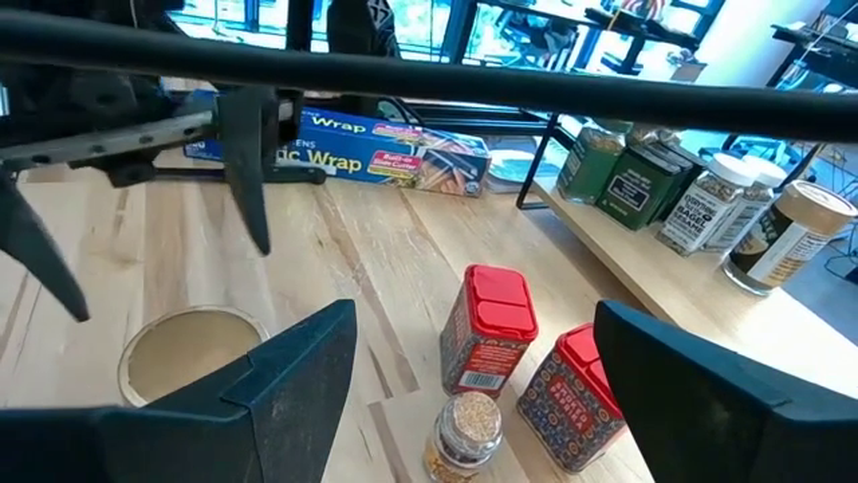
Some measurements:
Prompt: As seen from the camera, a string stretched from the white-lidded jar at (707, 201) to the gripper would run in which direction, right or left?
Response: left

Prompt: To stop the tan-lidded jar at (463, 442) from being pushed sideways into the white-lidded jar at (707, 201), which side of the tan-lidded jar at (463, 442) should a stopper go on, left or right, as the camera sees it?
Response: right

